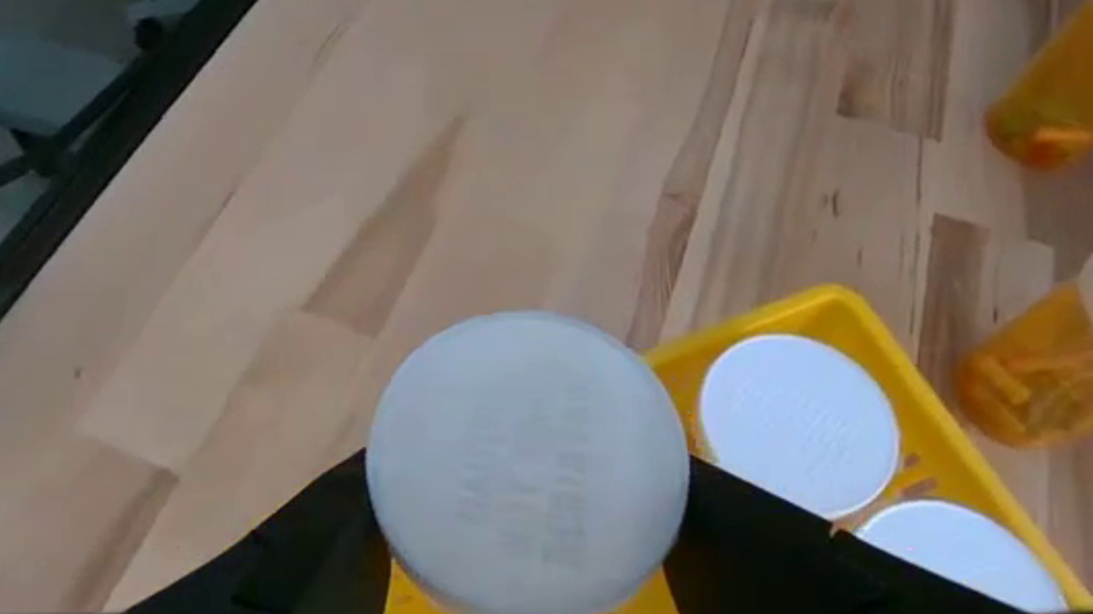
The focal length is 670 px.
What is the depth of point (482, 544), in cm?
8.5
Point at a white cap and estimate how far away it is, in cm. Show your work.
Pixel: (797, 419)
Opposite edges: (707, 373), (897, 468)
Size in pixels = √((897 − 707)² + (468 − 373)²) = 212 px
Actual size ≈ 4.6 cm
Distance from the camera = focal length × actual size / size in pixels = 670 × 4.6 / 212 = 14.5 cm
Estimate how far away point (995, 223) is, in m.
0.261
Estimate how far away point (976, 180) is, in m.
0.270
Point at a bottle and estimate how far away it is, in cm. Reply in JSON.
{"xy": [1054, 118], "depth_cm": 25.7}
